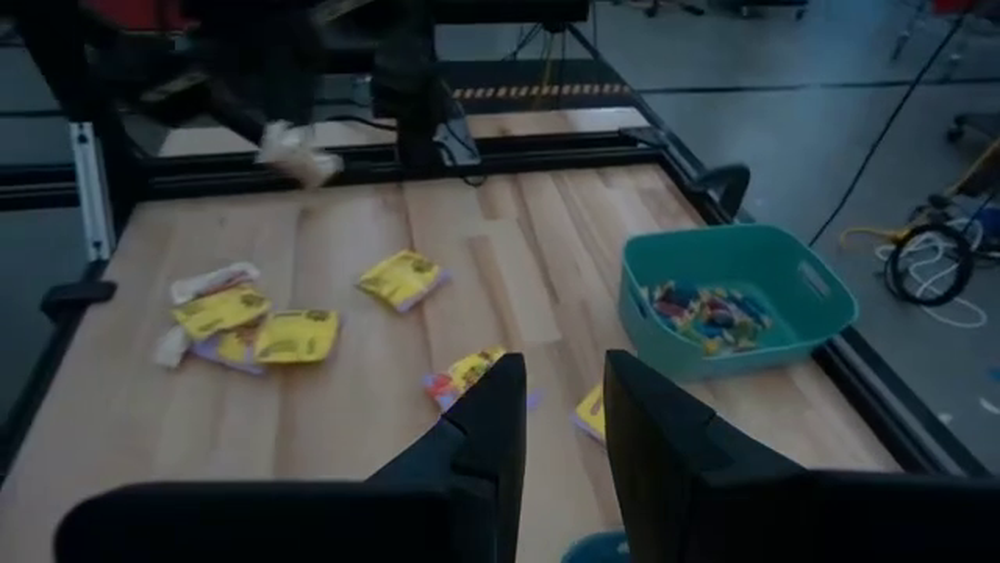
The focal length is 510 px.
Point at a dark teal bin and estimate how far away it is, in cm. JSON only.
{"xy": [747, 258], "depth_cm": 56.8}
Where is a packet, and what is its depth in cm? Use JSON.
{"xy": [403, 276], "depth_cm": 55.5}
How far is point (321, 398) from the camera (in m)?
0.455
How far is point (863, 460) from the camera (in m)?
0.444
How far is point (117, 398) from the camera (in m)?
0.442
